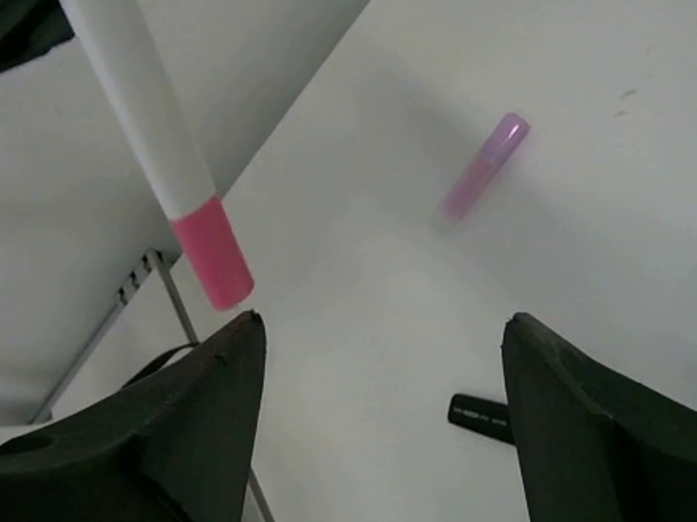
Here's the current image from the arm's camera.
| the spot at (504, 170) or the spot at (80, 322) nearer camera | spot at (504, 170) |
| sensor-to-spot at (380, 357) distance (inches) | 21.8 |
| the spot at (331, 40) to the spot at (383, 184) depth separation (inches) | 7.9 |
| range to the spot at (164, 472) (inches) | 3.3 |
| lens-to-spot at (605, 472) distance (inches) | 3.1 |
